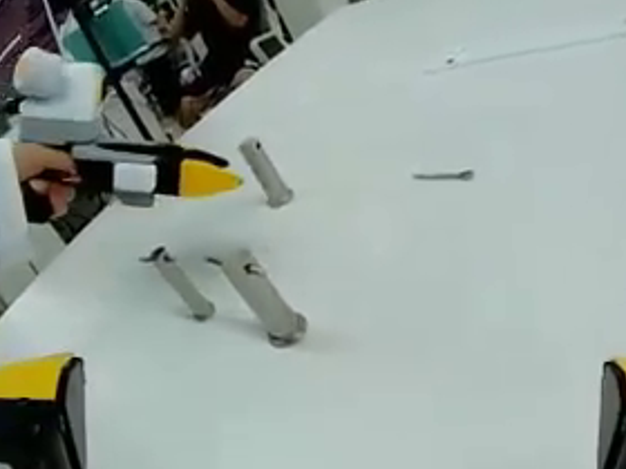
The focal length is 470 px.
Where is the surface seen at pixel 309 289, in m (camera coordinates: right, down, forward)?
(-0.002, 0.037, 0.318)

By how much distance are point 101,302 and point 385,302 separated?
11.81 inches

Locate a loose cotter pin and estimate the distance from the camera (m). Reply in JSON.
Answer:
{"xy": [443, 175], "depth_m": 0.349}

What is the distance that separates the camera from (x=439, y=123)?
414 millimetres

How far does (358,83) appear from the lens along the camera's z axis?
59.8cm

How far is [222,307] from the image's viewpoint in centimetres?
34.5

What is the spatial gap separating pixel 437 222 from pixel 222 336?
0.17m

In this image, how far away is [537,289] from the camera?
0.23 meters

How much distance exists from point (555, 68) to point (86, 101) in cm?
42.0

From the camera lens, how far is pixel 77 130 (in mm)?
319

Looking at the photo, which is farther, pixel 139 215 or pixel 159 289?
pixel 139 215

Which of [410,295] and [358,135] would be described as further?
[358,135]

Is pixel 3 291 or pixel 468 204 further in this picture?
pixel 3 291

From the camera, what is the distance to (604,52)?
1.217ft

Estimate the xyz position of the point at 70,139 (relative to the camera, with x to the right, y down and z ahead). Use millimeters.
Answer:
(-184, -66, 320)

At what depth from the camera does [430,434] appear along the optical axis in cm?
19.7

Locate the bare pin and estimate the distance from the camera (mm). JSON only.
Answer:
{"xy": [264, 170], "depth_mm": 412}

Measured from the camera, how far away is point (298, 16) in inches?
132.39

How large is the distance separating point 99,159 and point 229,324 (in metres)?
0.16
